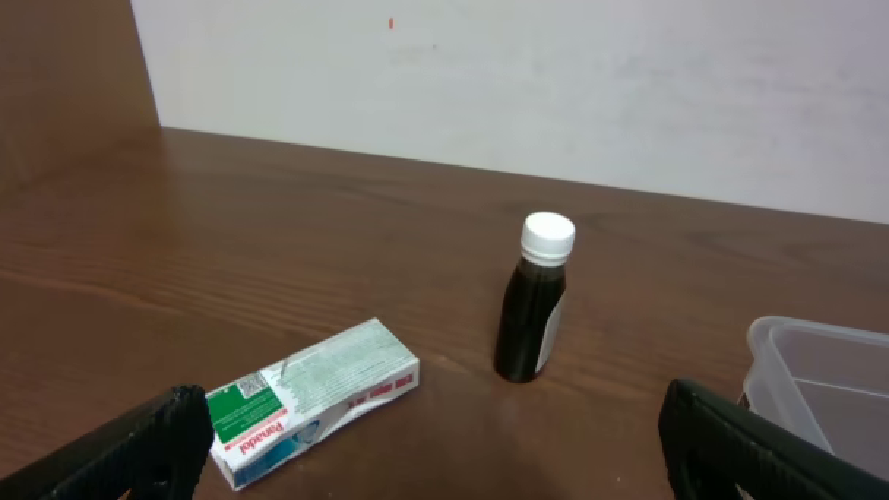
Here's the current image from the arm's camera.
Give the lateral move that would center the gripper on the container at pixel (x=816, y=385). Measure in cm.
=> 18.7 centimeters to the right
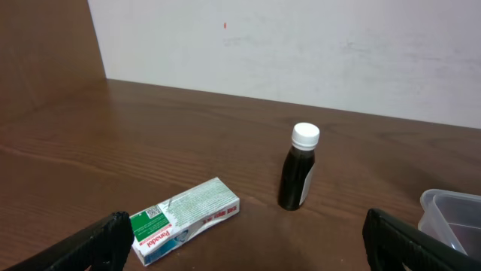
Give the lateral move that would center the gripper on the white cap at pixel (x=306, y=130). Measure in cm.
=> 7.2 centimeters to the right
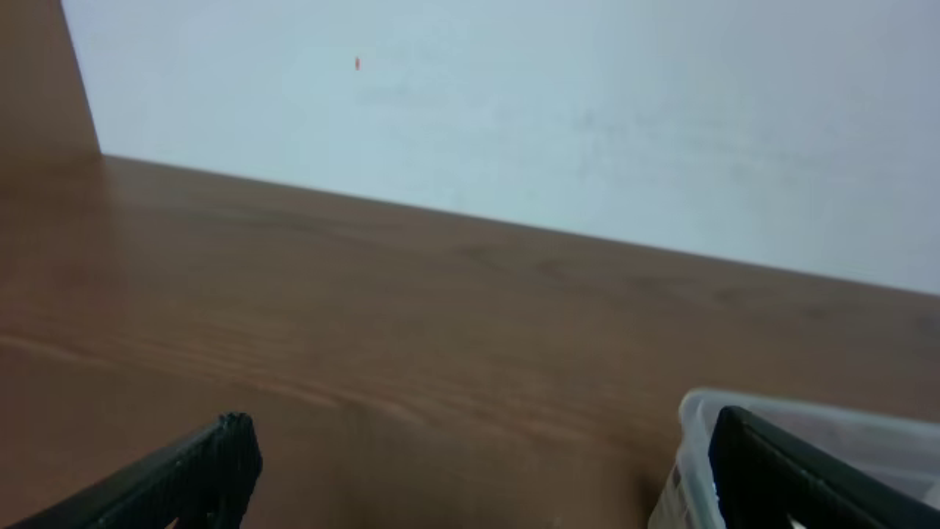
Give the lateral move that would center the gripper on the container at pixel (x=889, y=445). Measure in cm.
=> 22.1 centimeters to the right
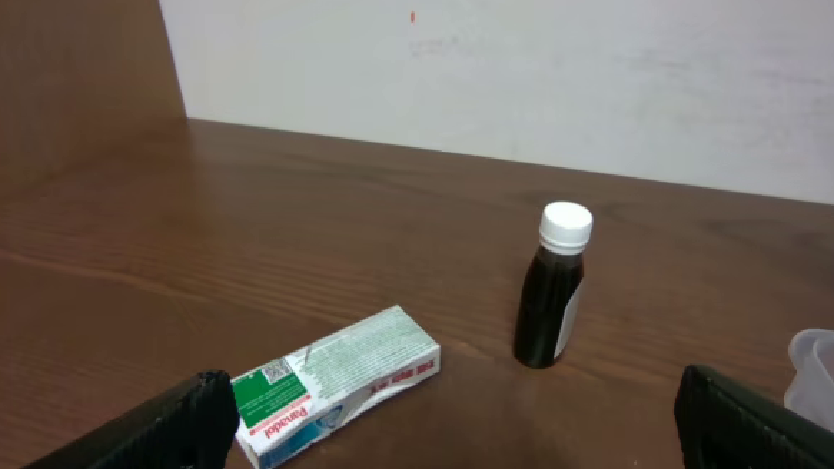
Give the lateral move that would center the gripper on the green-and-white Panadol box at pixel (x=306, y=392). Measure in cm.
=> 7.6 centimeters to the left
